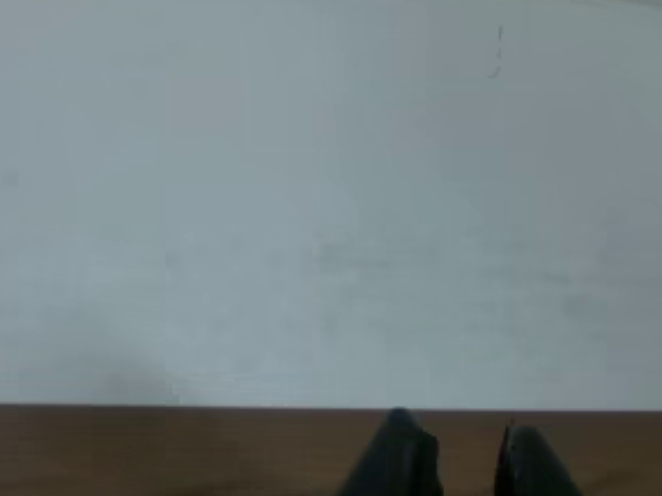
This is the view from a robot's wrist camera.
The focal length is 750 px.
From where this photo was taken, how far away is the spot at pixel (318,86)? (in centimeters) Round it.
About 45 centimeters from the camera.

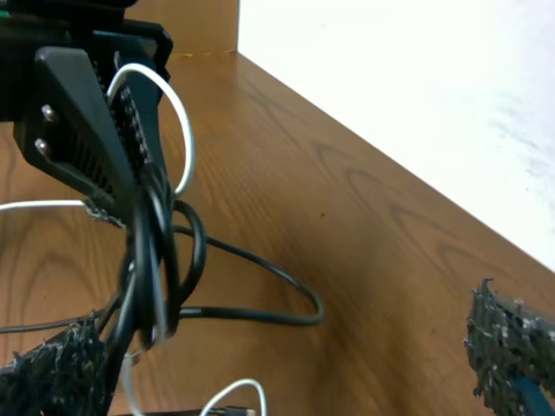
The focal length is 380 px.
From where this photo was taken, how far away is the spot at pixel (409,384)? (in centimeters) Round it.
About 37 centimeters from the camera.

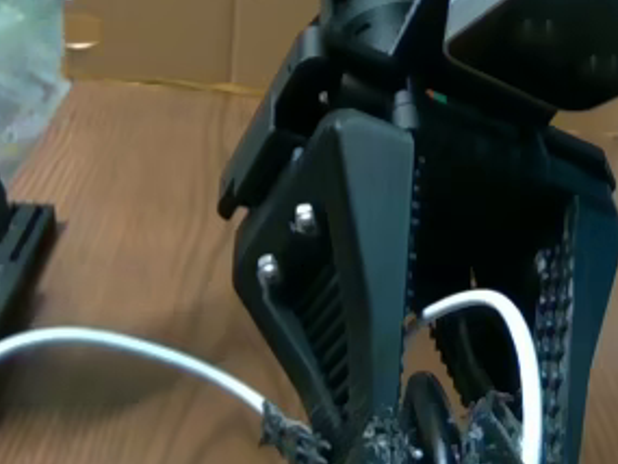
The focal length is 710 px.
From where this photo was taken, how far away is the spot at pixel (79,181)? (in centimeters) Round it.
About 75 centimeters from the camera.

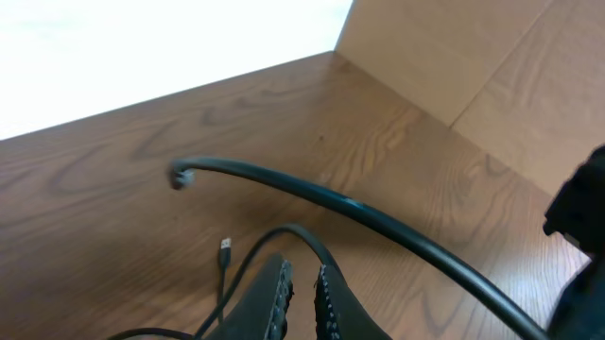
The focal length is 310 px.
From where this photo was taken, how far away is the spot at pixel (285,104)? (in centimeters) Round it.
About 65 centimeters from the camera.

